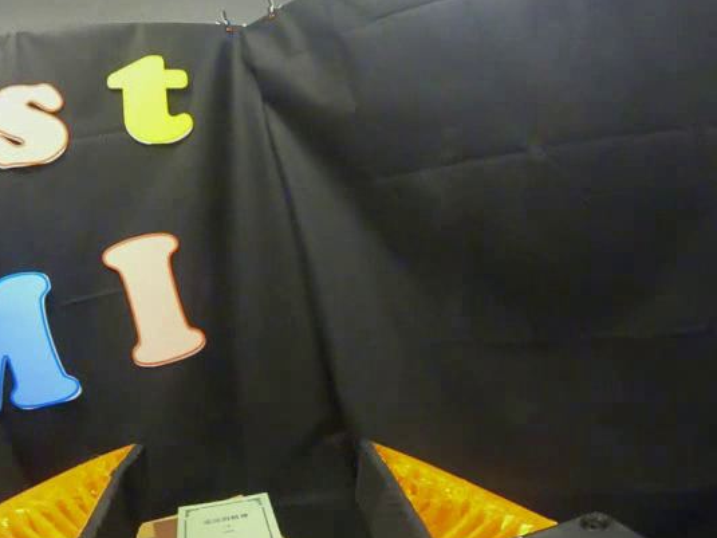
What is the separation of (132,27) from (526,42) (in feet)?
3.323

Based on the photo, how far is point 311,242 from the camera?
0.907m

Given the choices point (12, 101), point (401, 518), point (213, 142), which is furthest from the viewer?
point (213, 142)

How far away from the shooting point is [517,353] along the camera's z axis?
0.701 meters

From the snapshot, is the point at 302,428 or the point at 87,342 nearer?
the point at 87,342

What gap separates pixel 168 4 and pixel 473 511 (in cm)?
148.6

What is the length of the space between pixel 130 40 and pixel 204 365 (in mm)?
1001

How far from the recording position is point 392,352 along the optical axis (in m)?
0.833

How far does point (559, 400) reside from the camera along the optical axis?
2.174ft

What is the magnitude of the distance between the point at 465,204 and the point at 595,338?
0.344 m

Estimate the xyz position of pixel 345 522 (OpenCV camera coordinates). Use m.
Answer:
(0.009, 0.687, 0.873)

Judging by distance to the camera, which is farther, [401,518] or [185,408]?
[185,408]

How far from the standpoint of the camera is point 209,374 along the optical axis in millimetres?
880

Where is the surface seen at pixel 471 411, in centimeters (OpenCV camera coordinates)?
(22.3, 29.3, 74.8)

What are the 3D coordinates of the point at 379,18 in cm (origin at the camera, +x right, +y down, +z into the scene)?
(8.8, -63.4, 82.1)

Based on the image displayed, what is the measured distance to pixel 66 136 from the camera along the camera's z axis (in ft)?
2.478

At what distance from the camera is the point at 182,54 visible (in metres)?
0.988

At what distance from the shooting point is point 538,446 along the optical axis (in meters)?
0.680

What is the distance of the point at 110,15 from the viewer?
88.8 centimetres

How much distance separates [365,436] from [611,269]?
1.989 feet

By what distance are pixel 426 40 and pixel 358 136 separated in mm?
278

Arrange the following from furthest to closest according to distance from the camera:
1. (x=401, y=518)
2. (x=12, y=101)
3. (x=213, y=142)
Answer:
(x=213, y=142)
(x=12, y=101)
(x=401, y=518)

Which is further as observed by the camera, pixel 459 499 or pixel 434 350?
pixel 434 350
